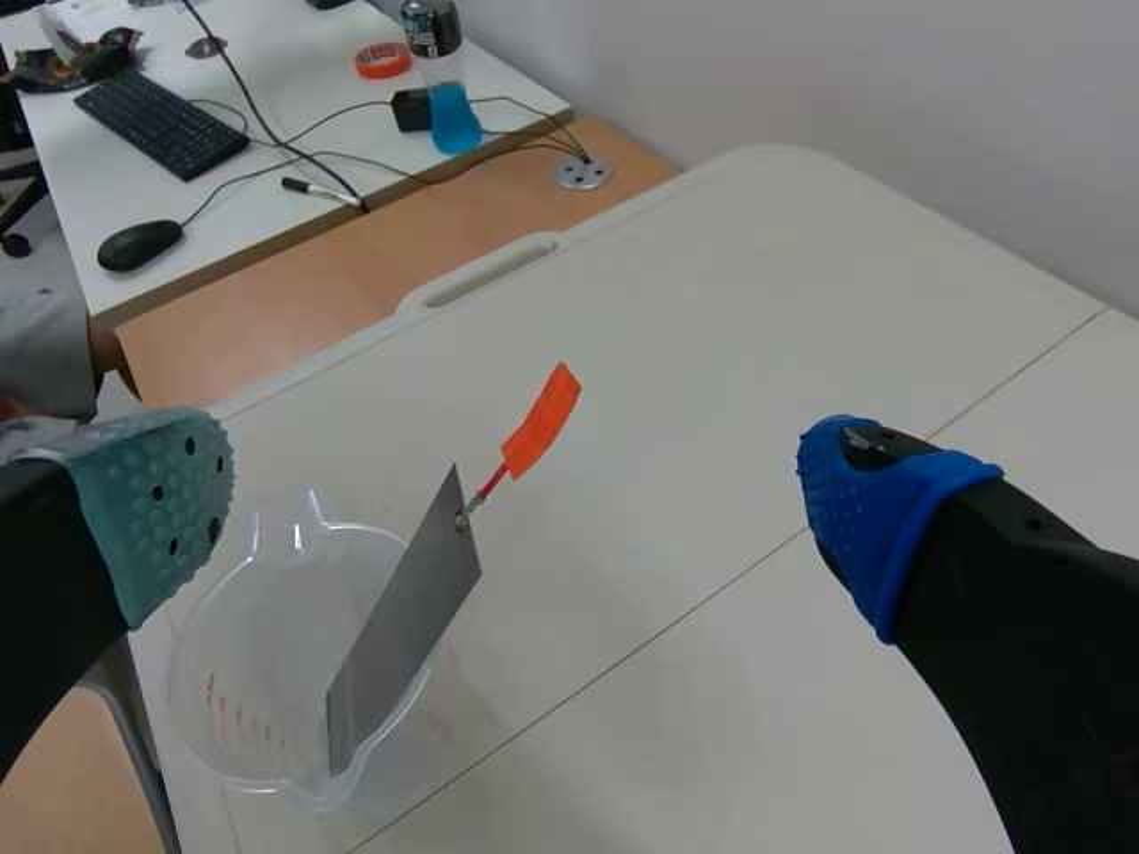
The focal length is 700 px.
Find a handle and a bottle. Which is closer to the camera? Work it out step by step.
Handle: pixel (492, 267), depth ≈ 49.1 cm
Bottle: pixel (433, 27), depth ≈ 82.7 cm
Comparison: 49.1 < 82.7
Closer to the camera: handle
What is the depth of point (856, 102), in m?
0.639
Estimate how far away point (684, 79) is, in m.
0.813
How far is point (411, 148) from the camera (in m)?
0.968
